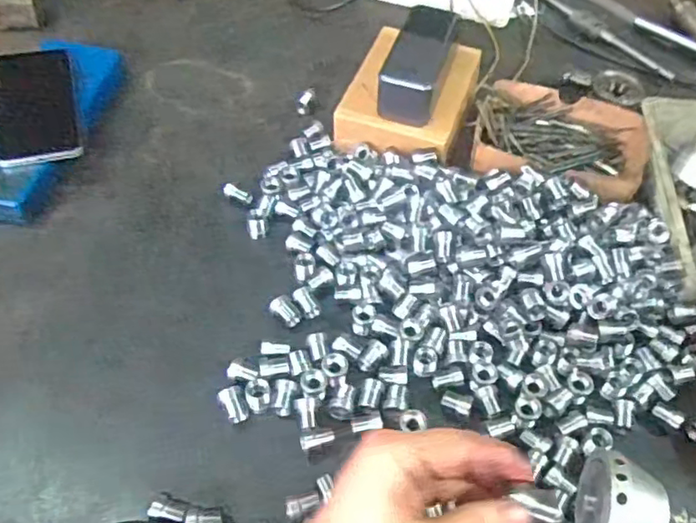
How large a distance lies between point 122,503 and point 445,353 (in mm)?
265

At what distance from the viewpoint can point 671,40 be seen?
2.750 feet

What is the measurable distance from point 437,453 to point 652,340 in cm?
33.6

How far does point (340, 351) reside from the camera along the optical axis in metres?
0.508

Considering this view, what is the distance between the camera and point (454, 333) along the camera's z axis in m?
0.523

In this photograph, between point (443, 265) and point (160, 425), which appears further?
point (443, 265)

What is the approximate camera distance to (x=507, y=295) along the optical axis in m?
0.530

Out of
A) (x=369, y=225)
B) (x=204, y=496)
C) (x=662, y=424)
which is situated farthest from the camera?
(x=369, y=225)

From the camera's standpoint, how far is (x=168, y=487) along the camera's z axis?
1.452ft

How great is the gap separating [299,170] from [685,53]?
558 mm

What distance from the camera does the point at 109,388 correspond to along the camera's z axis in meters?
0.507

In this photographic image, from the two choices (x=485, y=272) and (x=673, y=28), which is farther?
(x=673, y=28)

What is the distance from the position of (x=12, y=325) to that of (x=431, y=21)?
48.7 cm

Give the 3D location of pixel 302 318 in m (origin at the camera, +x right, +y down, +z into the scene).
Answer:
(-0.037, 0.050, 0.540)

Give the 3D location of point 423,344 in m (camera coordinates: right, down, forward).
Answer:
(0.064, 0.070, 0.519)

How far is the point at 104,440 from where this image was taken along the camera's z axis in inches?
18.87

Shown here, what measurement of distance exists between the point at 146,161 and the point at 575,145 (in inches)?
17.52

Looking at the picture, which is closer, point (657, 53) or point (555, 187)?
point (555, 187)

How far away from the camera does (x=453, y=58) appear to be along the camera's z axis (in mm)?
669

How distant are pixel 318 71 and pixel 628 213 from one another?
1.321 feet

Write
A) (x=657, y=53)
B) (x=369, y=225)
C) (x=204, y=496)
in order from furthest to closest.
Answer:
(x=657, y=53)
(x=369, y=225)
(x=204, y=496)

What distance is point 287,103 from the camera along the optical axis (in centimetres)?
74.6

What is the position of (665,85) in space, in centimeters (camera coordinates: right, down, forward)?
(39.6, -21.7, 76.8)
